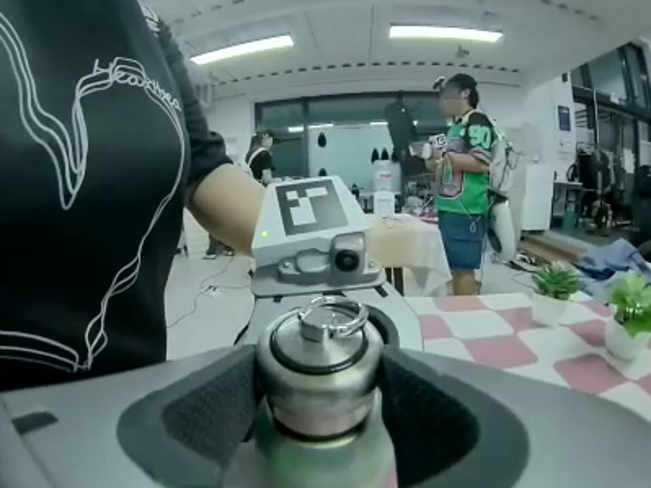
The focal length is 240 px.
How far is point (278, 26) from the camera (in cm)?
232.8
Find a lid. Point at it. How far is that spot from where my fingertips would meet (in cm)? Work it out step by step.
Where the fingertips would meet: at (303, 344), depth ~ 10.7 cm
Lid: at (325, 338), depth ~ 8.6 cm
Forward = object depth - fingertip depth = 8.6 - 10.7 = -2.1 cm
Right of the fingertips ~ 1.0 cm
Down from the fingertips ~ -1.2 cm
Straight-line distance = sqrt(forward**2 + right**2 + down**2) = sqrt((-2.1)**2 + 1.0**2 + (-1.2)**2) = 2.6 cm
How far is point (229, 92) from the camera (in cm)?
393.0
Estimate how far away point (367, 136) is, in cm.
402.8
